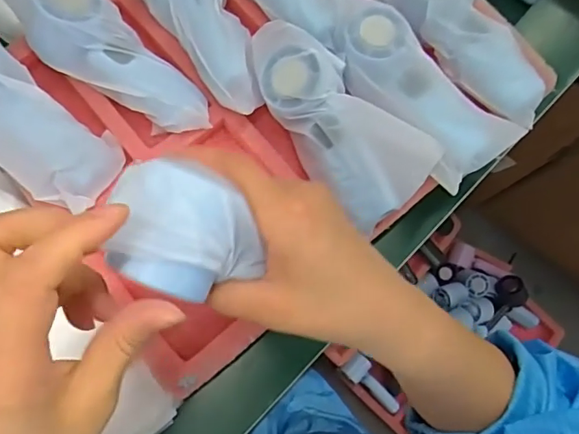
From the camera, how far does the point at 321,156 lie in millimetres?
394

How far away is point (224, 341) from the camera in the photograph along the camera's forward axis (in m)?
0.376

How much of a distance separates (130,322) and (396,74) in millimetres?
300

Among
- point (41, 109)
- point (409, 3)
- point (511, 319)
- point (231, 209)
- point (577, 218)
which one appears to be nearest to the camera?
point (231, 209)

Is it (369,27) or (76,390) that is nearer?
(76,390)

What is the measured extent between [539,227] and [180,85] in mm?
922

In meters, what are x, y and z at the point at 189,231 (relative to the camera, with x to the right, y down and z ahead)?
(-0.045, 0.007, 0.219)

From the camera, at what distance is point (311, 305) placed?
245mm

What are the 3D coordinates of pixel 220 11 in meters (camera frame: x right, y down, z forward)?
(-0.058, -0.169, 0.406)

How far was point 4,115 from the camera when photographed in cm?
36.4

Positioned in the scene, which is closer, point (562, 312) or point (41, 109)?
point (41, 109)

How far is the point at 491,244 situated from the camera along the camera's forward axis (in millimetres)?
1238

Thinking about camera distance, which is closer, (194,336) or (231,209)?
(231,209)

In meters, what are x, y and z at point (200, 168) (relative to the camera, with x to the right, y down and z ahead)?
(-0.044, -0.024, 0.238)

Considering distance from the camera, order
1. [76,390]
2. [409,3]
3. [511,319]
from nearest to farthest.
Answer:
[76,390] → [409,3] → [511,319]

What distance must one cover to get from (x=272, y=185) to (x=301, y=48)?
18.4 centimetres

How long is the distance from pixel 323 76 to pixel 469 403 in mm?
247

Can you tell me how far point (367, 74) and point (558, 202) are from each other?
2.425 feet

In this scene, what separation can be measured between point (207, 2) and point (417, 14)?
0.178 meters

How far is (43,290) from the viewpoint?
17.0cm

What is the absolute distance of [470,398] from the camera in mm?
302

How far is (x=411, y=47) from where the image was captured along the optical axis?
1.333ft

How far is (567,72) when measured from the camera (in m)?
0.574
